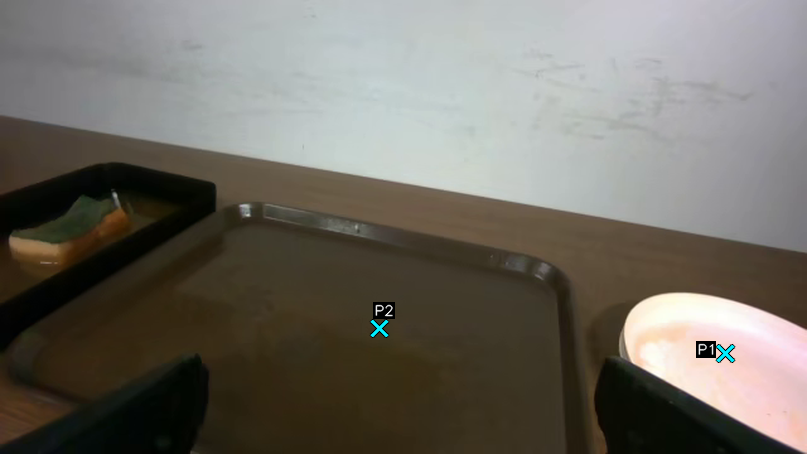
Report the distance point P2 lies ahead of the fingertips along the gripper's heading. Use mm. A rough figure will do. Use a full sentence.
Along the tool axis, point P2 sits beyond the tool tip by 214 mm.
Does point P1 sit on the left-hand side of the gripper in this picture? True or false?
false
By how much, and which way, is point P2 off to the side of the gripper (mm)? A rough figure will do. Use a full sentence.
To be in line with point P2, the fingertips should slide 20 mm to the left.
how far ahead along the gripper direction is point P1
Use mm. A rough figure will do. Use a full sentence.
Depth-wise, along the approach, point P1 lies in front of the fingers by 196 mm.
